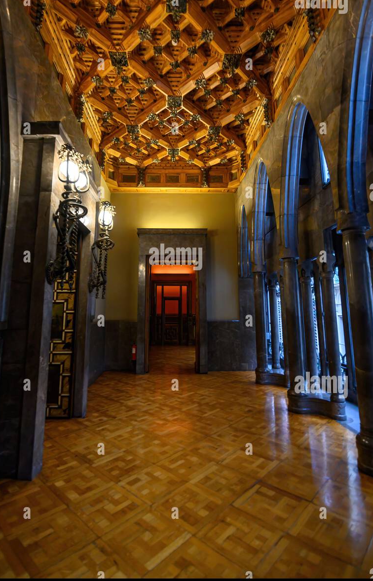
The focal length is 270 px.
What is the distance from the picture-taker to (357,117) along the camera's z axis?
9.94ft

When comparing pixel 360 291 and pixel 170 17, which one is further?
pixel 170 17

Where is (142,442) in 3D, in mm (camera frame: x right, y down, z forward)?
(-561, 1889, 3425)

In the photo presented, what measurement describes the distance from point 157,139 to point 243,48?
10.2 ft

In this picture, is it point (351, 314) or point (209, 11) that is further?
point (209, 11)

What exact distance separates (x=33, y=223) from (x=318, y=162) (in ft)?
17.0

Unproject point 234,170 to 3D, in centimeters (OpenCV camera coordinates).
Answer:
(151, -387, 855)

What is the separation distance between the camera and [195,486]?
2570mm

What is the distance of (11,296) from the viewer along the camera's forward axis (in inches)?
108

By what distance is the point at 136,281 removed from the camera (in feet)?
27.4

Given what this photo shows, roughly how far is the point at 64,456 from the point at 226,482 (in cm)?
182

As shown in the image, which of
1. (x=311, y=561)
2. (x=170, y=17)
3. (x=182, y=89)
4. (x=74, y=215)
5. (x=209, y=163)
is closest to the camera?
(x=311, y=561)

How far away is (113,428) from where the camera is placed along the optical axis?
3.88 metres

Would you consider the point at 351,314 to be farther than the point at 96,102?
No

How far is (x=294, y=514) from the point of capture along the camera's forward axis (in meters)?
2.25

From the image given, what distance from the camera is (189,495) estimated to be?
7.98 ft

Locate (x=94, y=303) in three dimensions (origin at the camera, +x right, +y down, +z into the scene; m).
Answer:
(-2.08, 0.27, 5.99)

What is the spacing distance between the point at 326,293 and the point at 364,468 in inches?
107

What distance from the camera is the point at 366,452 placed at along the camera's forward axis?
9.72 feet

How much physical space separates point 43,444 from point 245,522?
2.35 metres

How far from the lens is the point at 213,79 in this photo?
208 inches

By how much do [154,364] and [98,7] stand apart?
8.41 meters

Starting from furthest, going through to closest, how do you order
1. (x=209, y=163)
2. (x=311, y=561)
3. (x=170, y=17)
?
(x=209, y=163), (x=170, y=17), (x=311, y=561)
